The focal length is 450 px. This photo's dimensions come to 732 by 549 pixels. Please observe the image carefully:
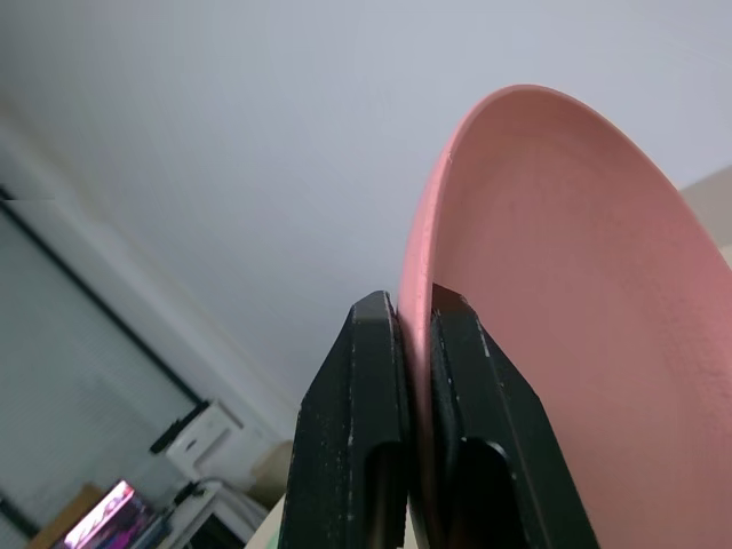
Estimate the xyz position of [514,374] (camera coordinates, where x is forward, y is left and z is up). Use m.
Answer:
(0.066, -0.022, -0.015)

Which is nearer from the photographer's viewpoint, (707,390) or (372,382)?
(372,382)

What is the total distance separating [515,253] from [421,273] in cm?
7.8

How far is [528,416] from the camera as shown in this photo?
0.063 m

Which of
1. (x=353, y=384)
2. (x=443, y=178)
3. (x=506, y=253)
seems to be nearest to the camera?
(x=353, y=384)

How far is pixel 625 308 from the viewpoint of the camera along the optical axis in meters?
0.181

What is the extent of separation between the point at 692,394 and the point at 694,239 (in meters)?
0.064

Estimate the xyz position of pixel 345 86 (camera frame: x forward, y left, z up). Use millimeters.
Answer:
(803, 27, 337)

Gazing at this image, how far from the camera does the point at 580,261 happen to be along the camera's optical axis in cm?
17.0

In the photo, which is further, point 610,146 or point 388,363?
point 610,146

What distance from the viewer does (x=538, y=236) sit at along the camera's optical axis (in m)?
0.156

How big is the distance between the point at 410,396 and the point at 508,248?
0.280ft

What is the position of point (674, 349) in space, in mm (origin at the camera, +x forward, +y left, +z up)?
(188, -131, -31)

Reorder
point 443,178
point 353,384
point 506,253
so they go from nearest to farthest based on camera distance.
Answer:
point 353,384 < point 443,178 < point 506,253

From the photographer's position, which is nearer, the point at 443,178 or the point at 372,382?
the point at 372,382

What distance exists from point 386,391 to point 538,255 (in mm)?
109

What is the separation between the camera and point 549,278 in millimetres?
155

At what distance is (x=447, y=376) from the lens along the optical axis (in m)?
0.067

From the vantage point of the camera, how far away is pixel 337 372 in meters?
0.067

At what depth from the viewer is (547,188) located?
0.162 m

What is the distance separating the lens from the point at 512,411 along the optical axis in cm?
6.3
